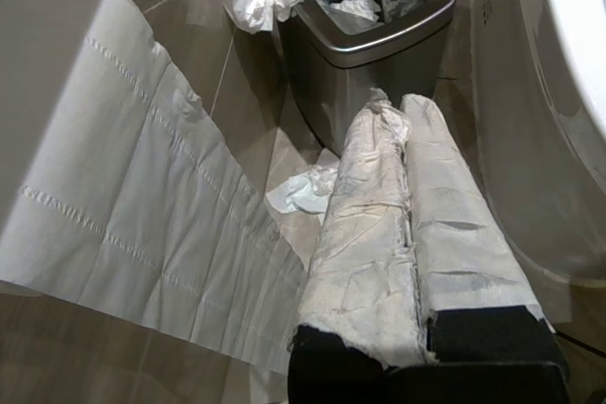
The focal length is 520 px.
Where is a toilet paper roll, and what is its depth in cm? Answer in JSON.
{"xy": [1, 112], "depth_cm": 14.6}
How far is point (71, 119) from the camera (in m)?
0.160
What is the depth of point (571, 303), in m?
0.733
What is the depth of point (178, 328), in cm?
25.4
